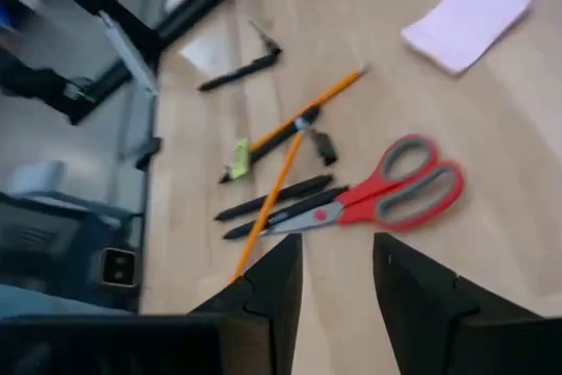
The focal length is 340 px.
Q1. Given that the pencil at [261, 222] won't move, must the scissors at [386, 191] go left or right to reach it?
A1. left

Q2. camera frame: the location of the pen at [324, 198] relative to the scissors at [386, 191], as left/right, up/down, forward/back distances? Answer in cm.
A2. 4.6 left, then 0.6 down, then 3.0 forward

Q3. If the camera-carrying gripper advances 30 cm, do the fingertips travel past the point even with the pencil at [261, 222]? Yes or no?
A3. yes

